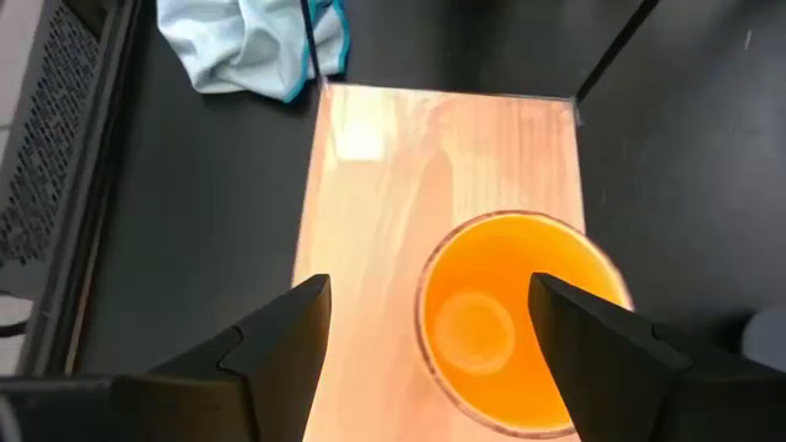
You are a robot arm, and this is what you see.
### Report fingertip-to-wooden board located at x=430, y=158 range. In cm, please. Answer in JSON.
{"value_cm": 20.6}

### Is the orange mug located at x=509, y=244 inside 4 centimeters of the manipulator's finger tips? Answer in JSON.
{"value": false}

